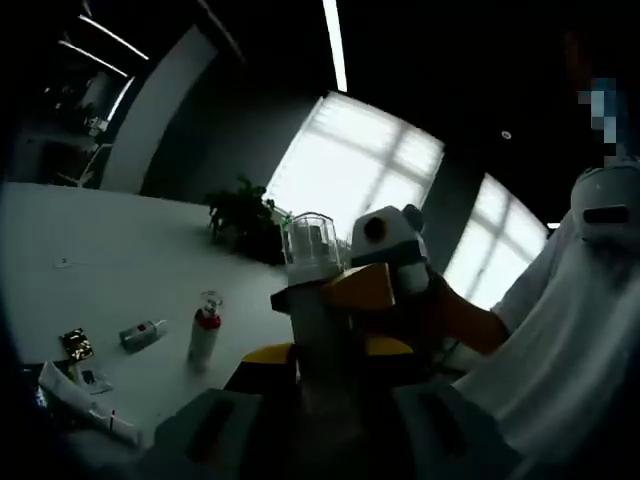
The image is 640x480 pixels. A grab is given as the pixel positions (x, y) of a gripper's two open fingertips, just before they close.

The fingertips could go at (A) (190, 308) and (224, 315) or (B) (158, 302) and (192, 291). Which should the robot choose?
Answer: A

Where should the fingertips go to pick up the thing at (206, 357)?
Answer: [[191, 318], [225, 308]]

